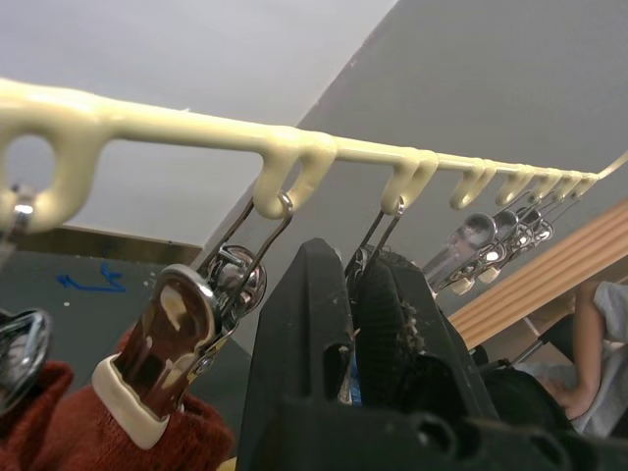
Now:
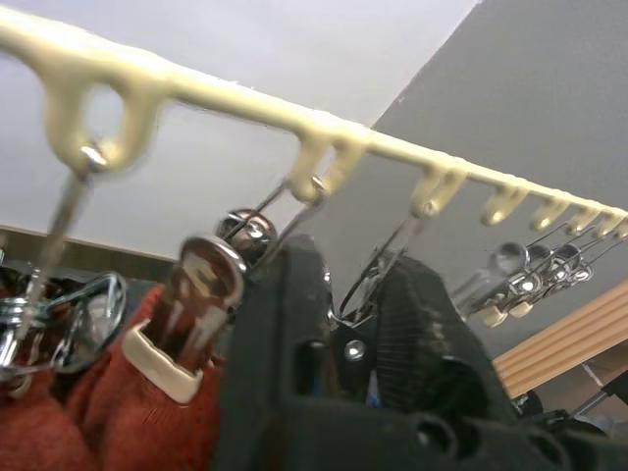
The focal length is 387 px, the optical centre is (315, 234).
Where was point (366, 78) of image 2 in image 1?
[314, 37]
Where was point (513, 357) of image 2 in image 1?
[464, 315]
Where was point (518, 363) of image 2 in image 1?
[467, 321]
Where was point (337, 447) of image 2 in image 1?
on the gripper
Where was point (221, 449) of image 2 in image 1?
on the gripper
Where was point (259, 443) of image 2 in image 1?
on the gripper
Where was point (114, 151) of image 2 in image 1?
moved
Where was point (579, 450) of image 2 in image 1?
on the gripper
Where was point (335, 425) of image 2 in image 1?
on the gripper
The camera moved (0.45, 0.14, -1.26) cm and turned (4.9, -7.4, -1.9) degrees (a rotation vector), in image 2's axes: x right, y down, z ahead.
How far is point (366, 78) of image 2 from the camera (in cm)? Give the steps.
In image 1: (314, 37)
Lens distortion: small
Corrected for the turn = (314, 37) rotated by (-4.9, 7.4, 1.9) degrees = (369, 76)
Parallax in x = 369 - 366 = 3 px, too small to triangulate
Depth: about 83.4 cm
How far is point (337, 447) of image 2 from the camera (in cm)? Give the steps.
In image 1: it moves with the camera, so can't triangulate
Depth: about 4.6 cm
